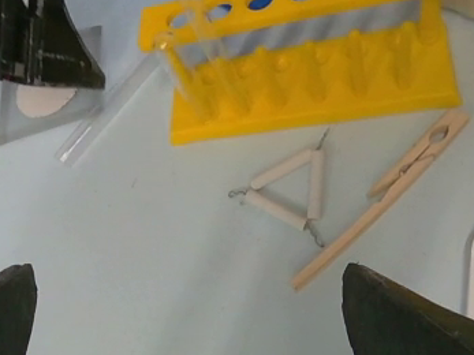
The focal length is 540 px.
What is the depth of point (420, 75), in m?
0.405
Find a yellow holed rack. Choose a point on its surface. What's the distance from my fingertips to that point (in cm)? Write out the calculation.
Where the fingertips would meet: pixel (186, 278), depth ≈ 14.9 cm
Yellow holed rack: pixel (398, 70), depth ≈ 40.6 cm
Ahead = object depth - fingertip depth = 40.6 - 14.9 = 25.7 cm
Right of the fingertips ≈ 16.0 cm
Down from the fingertips ≈ -13.0 cm
Straight-line distance = √(ahead² + right² + down²) = √(25.7² + 16.0² + (-13.0)²) = 32.9 cm
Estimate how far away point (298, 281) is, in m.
0.382
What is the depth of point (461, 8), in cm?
42.1
